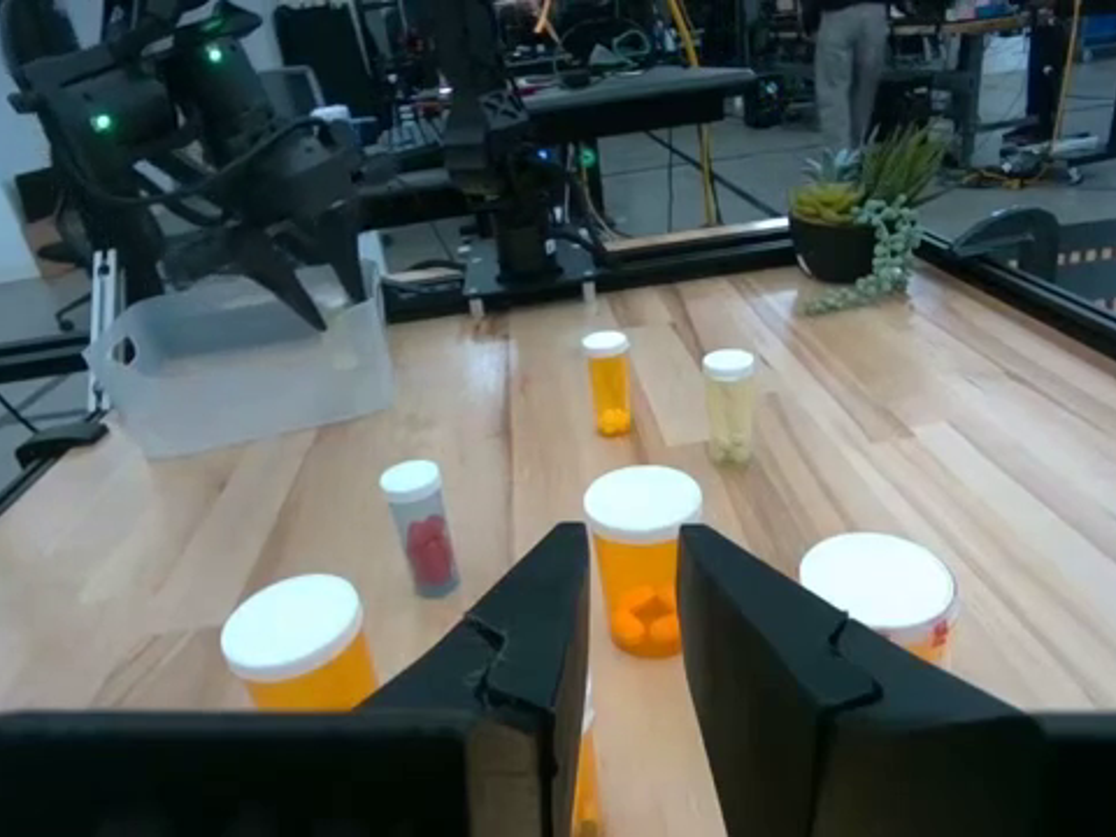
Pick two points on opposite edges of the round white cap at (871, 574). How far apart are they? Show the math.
Real size ≈ 4.2 cm
Opposite edges: (816, 547), (945, 611)
Size in the image = sqrt((945 - 816)^2 + (611 - 547)^2) = 144 px
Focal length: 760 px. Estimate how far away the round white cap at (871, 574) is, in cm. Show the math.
Depth = focal length * real size / size in the image = 760 * 4.2 / 144 = 22.2 cm
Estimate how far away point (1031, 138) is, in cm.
429.0
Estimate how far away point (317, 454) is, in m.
0.506
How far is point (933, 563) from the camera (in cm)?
23.5
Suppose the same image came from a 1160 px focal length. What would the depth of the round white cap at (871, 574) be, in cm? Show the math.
Depth = focal length * real size / size in the image = 1160 * 4.2 / 144 = 33.8 cm
